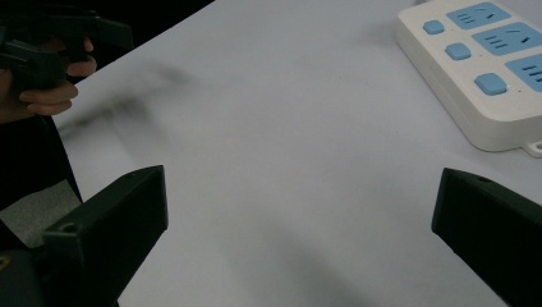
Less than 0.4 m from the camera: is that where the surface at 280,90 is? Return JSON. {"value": true}
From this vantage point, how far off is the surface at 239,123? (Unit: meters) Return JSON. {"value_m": 0.274}
